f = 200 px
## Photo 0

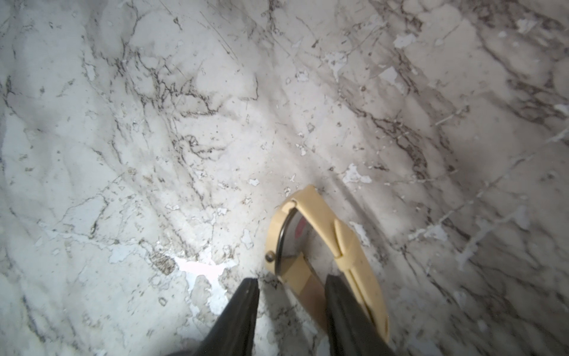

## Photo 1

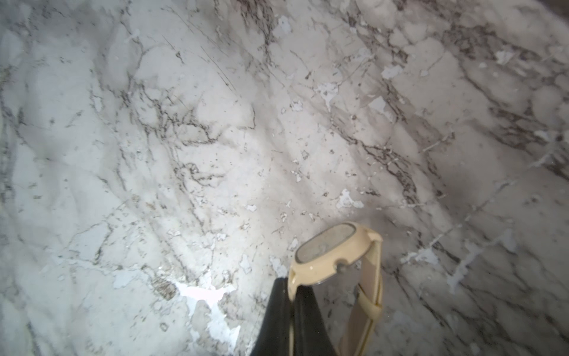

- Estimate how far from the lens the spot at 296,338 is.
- 2.4 inches.
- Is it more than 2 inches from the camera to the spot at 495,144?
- Yep.
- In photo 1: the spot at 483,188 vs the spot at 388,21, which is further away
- The spot at 388,21.
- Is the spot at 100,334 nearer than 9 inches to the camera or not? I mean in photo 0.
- Yep.
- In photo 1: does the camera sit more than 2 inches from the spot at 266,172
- Yep.
